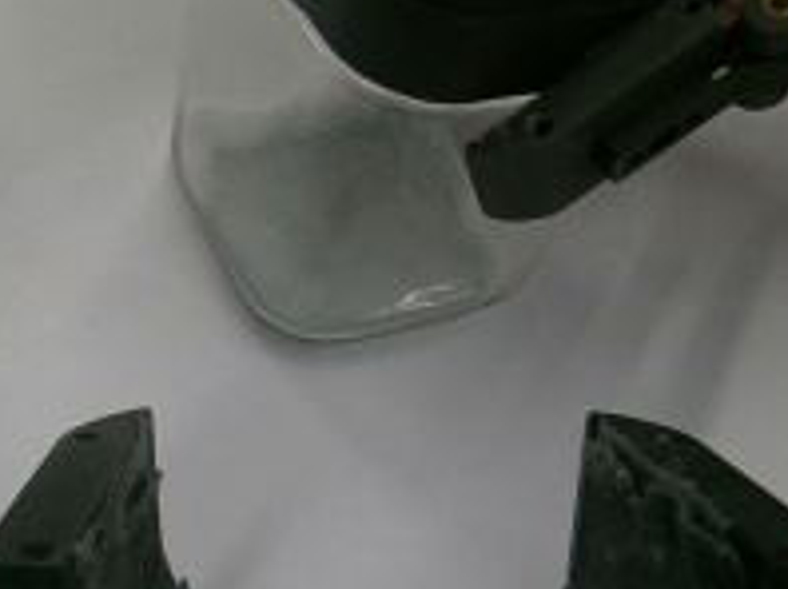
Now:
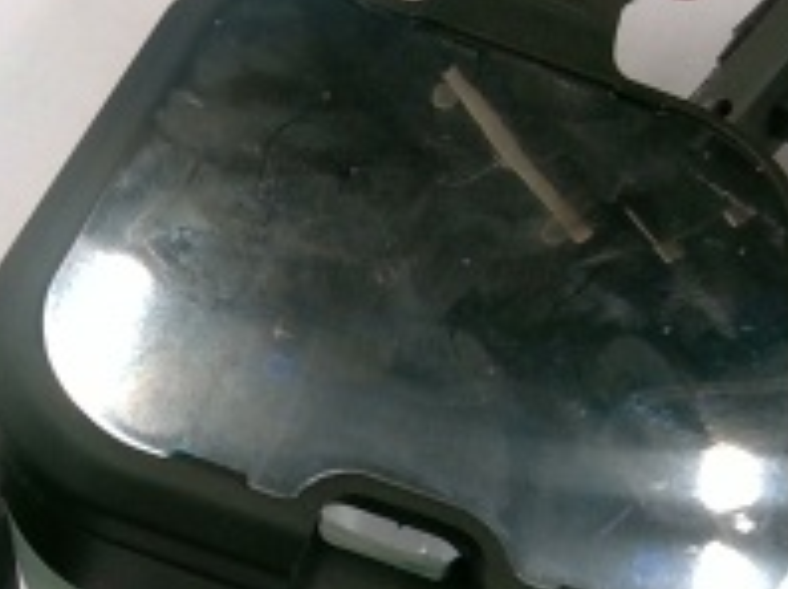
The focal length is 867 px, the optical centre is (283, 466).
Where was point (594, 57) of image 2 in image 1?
out of view
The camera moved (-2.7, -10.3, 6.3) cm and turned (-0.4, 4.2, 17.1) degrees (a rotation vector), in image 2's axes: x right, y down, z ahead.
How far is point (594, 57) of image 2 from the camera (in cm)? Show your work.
Same point in image 1: out of view, so can't triangulate
Depth ≈ 8.6 cm
